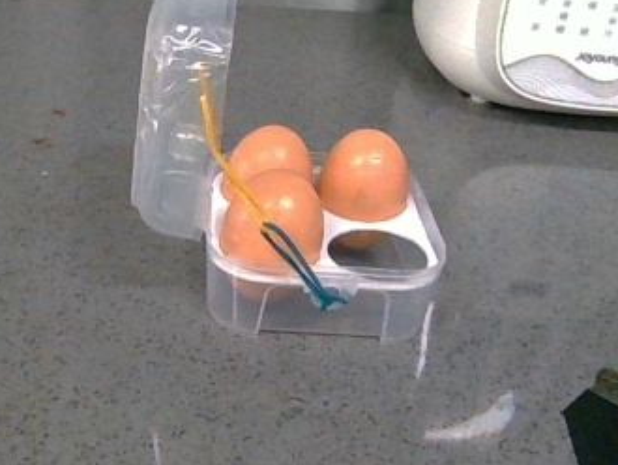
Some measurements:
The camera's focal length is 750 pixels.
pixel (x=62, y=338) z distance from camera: 29.2 centimeters
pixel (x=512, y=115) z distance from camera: 55.7 centimeters
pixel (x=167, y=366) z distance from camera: 28.9 centimeters
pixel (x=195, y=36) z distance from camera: 25.0 centimeters
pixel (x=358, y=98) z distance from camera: 55.5 centimeters
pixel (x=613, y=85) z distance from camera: 51.8 centimeters
